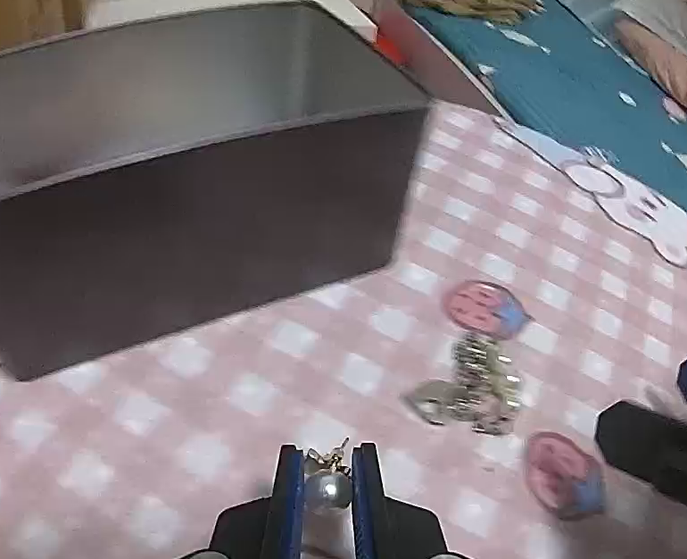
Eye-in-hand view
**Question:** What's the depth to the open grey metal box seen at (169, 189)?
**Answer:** 13.1 cm

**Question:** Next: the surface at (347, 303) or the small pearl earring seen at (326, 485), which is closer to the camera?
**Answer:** the small pearl earring seen at (326, 485)

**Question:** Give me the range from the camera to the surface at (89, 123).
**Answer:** 19.9 cm

